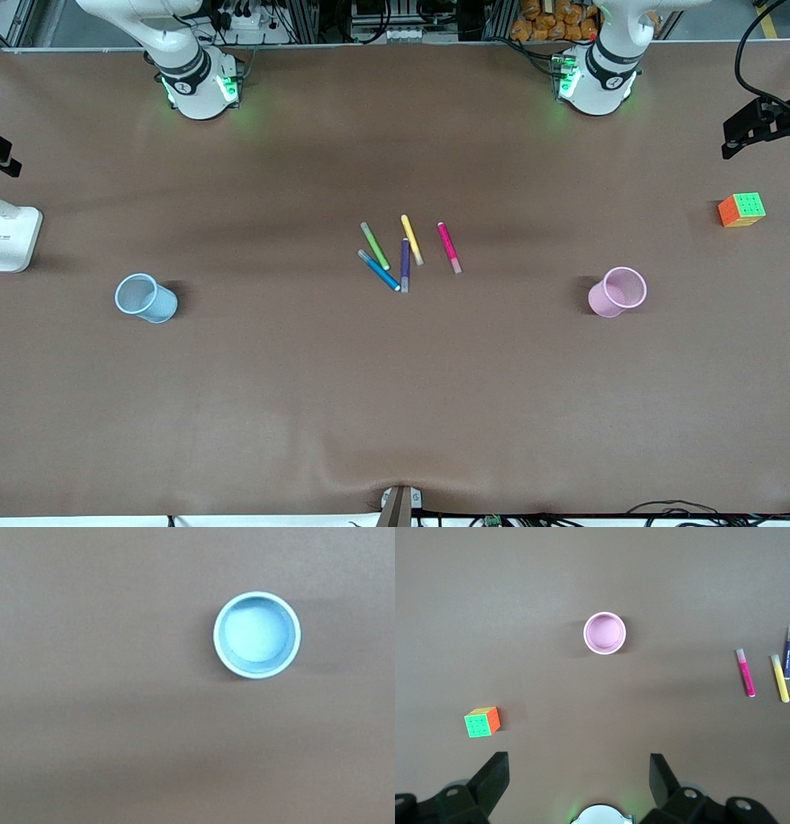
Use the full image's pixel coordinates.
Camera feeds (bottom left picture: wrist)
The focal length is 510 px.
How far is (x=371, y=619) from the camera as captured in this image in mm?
592

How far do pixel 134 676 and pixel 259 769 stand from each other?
0.643 feet

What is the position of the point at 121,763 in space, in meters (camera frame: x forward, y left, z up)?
(0.661, 0.096, -0.113)

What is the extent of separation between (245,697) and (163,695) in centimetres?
10.1

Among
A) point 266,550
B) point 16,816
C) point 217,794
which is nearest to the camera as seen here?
point 266,550

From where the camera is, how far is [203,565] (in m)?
0.613

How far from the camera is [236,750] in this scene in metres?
0.637

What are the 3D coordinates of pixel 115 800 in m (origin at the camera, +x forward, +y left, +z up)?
(0.670, 0.105, -0.164)

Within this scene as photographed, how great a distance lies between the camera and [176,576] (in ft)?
2.032

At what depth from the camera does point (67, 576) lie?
639mm

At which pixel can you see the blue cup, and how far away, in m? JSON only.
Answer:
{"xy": [258, 635], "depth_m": 0.606}

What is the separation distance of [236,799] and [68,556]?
36.4 cm

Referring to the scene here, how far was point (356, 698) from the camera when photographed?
23.88 inches

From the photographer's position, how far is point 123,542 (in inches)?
24.54

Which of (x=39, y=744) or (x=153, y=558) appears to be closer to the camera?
(x=153, y=558)

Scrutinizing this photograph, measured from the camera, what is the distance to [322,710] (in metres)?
0.615

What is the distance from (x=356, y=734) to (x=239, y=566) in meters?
0.250

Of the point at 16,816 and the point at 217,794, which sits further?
the point at 16,816
